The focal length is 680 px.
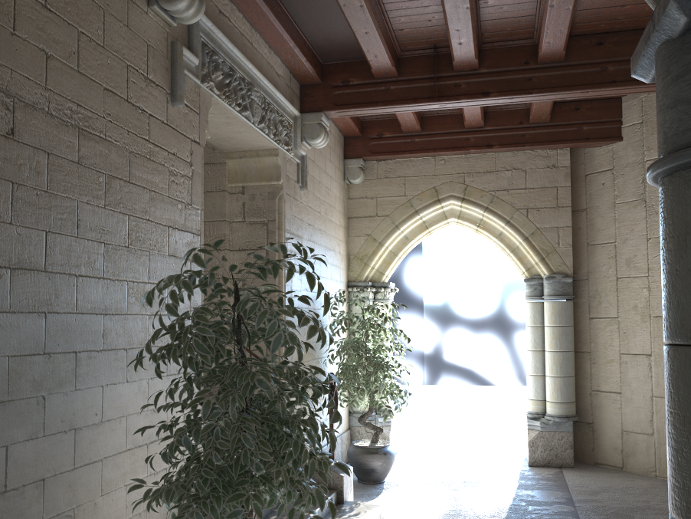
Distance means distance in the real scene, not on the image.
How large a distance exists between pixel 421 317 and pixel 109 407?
6087mm

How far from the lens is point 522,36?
4858 millimetres

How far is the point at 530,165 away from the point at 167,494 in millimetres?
5181

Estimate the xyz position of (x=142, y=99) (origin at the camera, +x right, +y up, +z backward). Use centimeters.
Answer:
(-87, 68, -294)

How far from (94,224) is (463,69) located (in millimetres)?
3260

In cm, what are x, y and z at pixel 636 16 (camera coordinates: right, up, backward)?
(193, 160, -456)

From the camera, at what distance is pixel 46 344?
2.25 metres

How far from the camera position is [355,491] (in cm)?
527

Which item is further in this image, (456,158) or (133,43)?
(456,158)

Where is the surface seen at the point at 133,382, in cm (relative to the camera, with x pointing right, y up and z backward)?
(-87, -50, -277)

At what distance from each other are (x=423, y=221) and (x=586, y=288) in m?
1.67

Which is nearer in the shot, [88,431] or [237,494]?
[237,494]

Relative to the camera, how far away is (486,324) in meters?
8.20

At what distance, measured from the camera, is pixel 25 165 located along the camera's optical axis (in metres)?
2.20

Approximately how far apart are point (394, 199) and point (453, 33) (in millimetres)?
2480

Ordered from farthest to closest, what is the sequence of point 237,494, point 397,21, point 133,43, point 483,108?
point 483,108 → point 397,21 → point 133,43 → point 237,494

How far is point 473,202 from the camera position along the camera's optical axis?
21.4ft

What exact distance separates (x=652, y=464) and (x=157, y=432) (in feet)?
15.9

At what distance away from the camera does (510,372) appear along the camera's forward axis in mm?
8088

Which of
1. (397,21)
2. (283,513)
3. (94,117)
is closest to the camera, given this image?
(94,117)

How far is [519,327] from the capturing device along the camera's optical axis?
8.11 m

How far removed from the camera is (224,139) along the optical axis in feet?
14.8

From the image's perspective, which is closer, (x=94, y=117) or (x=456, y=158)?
(x=94, y=117)
